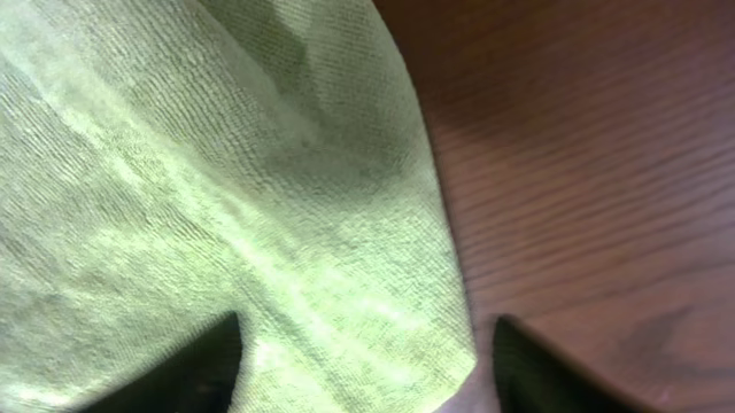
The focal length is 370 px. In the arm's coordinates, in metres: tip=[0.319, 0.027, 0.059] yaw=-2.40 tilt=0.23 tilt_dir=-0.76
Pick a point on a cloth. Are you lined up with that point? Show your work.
Cloth: pixel (221, 188)
Going straight down, the gripper lands at: (367, 253)
Error right in the picture ≈ -0.063 m
Error up in the picture ≈ 0.029 m
Picture right, in the arm's axes = (cos(yaw), sin(yaw)) = (cos(-2.40), sin(-2.40)) = (-0.737, -0.675)
Picture up, in the arm's axes = (-sin(yaw), cos(yaw)) = (0.675, -0.737)
Move = error right × picture right + error up × picture up = -0.063 × (-0.737, -0.675) + 0.029 × (0.675, -0.737) = (0.066, 0.021) m
Goal = tip + move = (0.319, 0.027) + (0.066, 0.021) = (0.385, 0.048) m
Distance to move = √(0.066² + 0.021²) = 0.069 m
Lined up (within 0.02 m)? 0.069 ≥ 0.02, so no
